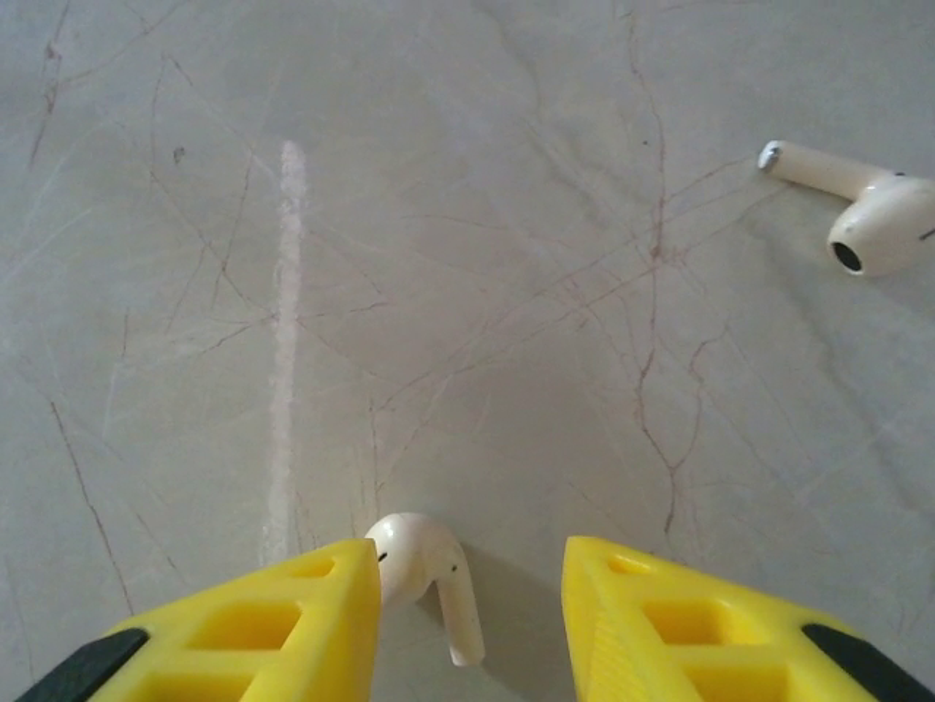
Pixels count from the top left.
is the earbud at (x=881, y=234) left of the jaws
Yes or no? No.
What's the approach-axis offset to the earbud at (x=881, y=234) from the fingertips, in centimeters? About 2.5 centimeters.
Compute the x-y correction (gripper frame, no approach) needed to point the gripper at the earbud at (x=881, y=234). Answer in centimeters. Right 6.8 centimeters and up 4.9 centimeters.
